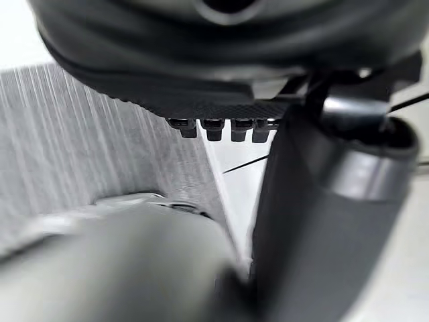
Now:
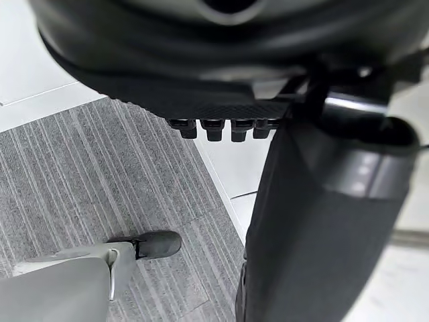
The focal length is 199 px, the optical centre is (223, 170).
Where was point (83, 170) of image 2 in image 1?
[83, 123]
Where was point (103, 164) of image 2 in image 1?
[104, 120]
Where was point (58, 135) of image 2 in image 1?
[62, 83]
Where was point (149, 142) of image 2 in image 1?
hidden
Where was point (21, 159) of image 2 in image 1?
[22, 101]
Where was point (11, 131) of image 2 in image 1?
[16, 71]
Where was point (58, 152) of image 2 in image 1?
[60, 100]
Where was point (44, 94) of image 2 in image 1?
hidden
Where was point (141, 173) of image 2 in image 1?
[139, 135]
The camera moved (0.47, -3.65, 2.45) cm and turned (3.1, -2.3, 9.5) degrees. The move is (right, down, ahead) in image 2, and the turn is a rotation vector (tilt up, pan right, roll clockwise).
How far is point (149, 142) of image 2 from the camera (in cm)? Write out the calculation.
In image 1: hidden, so can't triangulate
Depth by eye ≈ 59.6 cm
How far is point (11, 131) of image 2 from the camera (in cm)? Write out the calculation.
In image 1: (16, 71)
Lens distortion: too large to triangulate
Depth by eye ≈ 53.2 cm
